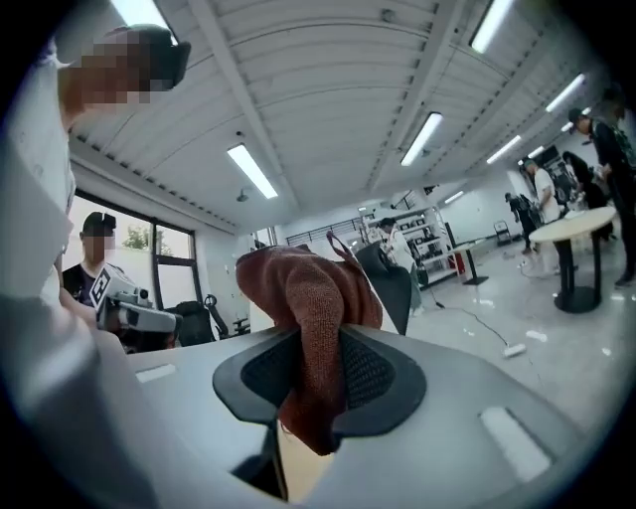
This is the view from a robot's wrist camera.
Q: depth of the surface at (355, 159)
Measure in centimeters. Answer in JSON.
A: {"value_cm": 257.1}
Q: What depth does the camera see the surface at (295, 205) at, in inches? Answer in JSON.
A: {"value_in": 134.9}
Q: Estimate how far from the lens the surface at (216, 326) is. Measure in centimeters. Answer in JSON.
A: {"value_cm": 167.3}
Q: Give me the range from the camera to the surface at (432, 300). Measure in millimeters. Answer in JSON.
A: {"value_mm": 2280}
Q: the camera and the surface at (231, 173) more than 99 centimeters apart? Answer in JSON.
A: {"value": true}
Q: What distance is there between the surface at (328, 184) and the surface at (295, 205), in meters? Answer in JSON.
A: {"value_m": 0.899}
